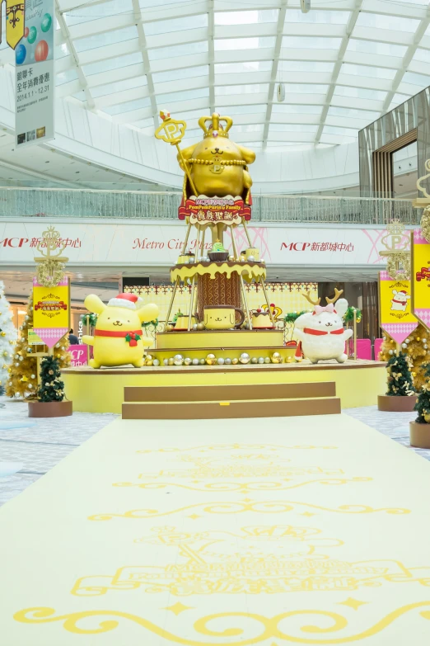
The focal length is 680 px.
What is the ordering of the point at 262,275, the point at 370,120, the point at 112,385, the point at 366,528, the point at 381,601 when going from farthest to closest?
1. the point at 370,120
2. the point at 262,275
3. the point at 112,385
4. the point at 366,528
5. the point at 381,601

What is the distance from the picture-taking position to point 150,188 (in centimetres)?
2061

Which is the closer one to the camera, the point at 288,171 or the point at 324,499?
the point at 324,499

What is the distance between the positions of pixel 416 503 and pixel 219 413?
397cm

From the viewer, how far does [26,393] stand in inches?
428

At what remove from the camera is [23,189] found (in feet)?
56.1

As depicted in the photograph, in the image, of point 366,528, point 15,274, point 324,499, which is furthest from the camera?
point 15,274

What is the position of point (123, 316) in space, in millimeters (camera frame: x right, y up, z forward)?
(-1155, 83, 8508)

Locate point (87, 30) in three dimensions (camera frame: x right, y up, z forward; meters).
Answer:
(-3.29, 7.54, 17.48)

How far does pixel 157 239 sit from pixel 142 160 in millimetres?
6699

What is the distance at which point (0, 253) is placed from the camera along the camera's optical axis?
16844 mm

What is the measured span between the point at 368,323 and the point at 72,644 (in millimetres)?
21876

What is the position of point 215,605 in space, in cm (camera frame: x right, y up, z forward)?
(0, -82, 195)

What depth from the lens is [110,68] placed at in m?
19.6

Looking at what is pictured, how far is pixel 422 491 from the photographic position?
3469 mm

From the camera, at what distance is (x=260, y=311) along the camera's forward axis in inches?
392

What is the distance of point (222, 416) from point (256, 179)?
67.1 feet

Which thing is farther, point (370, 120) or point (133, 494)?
point (370, 120)

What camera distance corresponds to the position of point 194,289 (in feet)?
36.1

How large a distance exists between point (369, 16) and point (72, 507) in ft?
60.9

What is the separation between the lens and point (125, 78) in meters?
20.1

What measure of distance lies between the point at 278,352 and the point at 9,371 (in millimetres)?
4144

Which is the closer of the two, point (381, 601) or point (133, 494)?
point (381, 601)
